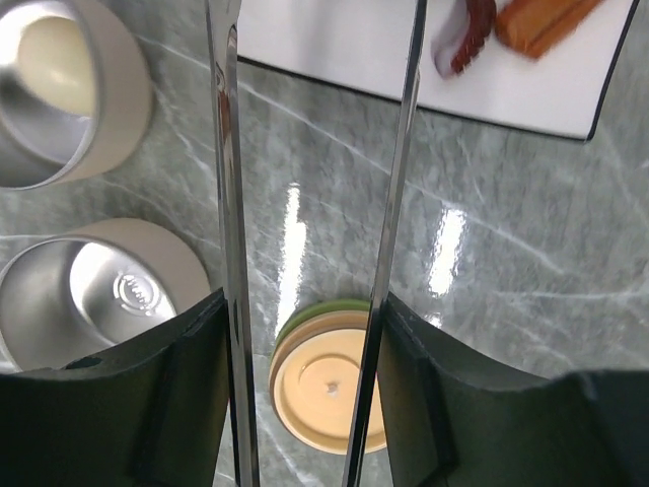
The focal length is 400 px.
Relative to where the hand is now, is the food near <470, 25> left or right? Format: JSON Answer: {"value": "right"}
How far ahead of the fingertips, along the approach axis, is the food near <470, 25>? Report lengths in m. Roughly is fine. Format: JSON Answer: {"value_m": 0.15}
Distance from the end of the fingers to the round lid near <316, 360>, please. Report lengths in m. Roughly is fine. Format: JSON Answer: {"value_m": 0.14}
